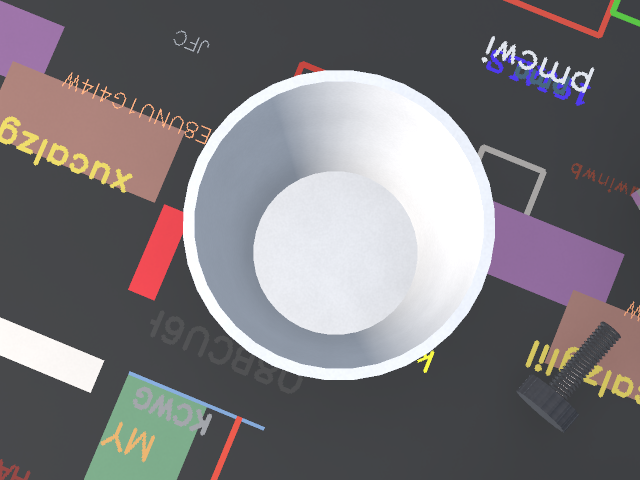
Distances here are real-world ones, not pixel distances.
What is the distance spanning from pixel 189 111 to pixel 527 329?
12.8cm

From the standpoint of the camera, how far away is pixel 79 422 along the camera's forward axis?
1.594 ft

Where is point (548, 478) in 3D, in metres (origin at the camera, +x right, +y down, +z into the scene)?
(0.071, 0.075, 0.484)

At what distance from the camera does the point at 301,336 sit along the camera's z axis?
0.462 m

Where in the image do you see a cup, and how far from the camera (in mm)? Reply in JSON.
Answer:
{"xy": [339, 225], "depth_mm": 489}

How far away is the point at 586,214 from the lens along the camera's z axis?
493 millimetres

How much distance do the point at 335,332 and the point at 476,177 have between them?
0.095 m

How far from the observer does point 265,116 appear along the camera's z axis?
0.423 m

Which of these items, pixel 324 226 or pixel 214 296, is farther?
pixel 324 226

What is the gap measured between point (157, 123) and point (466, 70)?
0.101m

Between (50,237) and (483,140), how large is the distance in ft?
0.464

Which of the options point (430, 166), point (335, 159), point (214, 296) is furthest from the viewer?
point (335, 159)

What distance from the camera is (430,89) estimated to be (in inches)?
19.58

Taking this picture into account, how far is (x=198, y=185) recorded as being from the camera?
1.345 feet

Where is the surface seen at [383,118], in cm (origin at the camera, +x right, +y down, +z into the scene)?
(1.8, -3.4, 43.4)

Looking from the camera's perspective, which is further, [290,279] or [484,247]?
[290,279]

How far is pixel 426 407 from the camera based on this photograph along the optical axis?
0.487 m

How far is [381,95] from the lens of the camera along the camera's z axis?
1.372 feet
